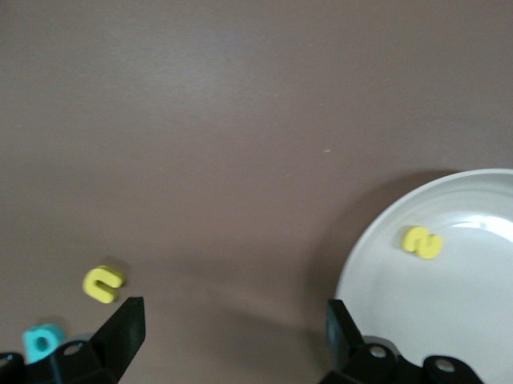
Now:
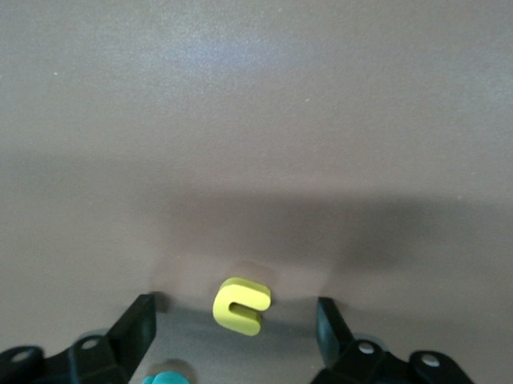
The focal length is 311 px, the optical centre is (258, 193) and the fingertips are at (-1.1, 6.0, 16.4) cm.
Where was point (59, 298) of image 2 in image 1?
out of view
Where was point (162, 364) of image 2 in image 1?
[46, 318]
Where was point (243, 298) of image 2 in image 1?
[105, 279]
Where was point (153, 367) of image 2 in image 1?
[40, 320]
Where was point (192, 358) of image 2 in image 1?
[67, 315]
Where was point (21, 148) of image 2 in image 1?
out of view
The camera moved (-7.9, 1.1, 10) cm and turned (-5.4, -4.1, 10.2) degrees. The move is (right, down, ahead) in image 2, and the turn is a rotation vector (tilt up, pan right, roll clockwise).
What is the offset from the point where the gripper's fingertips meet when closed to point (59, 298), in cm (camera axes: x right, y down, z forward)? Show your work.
Match in image 1: out of view, so can't triangulate
Estimated depth ≈ 15.7 cm
Right of the camera ≈ -10.2 cm
Down from the camera ≈ 5.4 cm
From the fingertips = (right, down, depth) - fingertips = (-10.2, 5.4, 15.7) - (-1.1, 6.0, 16.4) = (-9.1, -0.6, -0.7) cm
Between the fingers? no
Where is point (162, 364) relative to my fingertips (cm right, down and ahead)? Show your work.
Match in image 1: (46, 318)
Lens distortion: small
Without the rotation = (46, 318) rotated by (5.4, 4.1, -10.2) degrees = (104, 311)
Parallax in x = 104 - 162 = -58 px
Pixels from centre = 104 - 258 = -154 px
Depth = (focal length × move right - pixels from centre × move ahead) / parallax = (311 × (-7.9) - (-154) × 10) / (-58) = (-2456.9 - (-1540)) / (-58) = -916.9 / (-58) = 15.8 cm
Right of the camera ≈ -5.0 cm
Down from the camera ≈ 8.8 cm
From the fingertips = (right, down, depth) - fingertips = (-5.0, 8.8, 15.8) - (-1.1, 6.0, 16.4) = (-3.9, 2.8, -0.6) cm
Between the fingers? no
